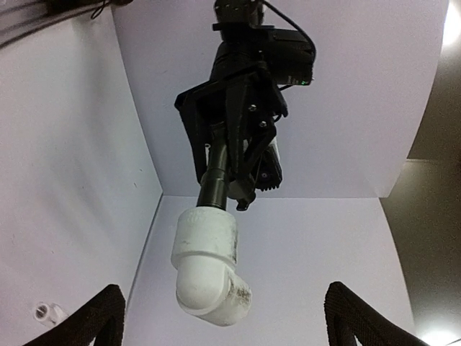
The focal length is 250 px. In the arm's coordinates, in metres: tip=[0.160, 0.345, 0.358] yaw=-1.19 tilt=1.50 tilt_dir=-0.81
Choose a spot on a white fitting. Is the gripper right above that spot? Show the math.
White fitting: at (212, 293)
Where the gripper would land: left of the picture
Offset right in the picture ≈ 0.012 m
Offset up in the picture ≈ -0.007 m
Picture right, in the arm's axes = (cos(yaw), sin(yaw)) = (cos(-1.19), sin(-1.19)) = (0.372, -0.928)
Picture up, in the arm's axes = (-sin(yaw), cos(yaw)) = (0.928, 0.372)
Move = offset right × picture right + offset up × picture up = 0.012 × (0.372, -0.928) + (-0.007) × (0.928, 0.372) = (-0.002, -0.014) m
Target = tip + move = (0.160, 0.345) + (-0.002, -0.014) = (0.158, 0.331) m
Length of the move = √((-0.002)² + (-0.014)²) = 0.014 m
Lined up (within 0.02 m)? 0.014 < 0.02, so yes
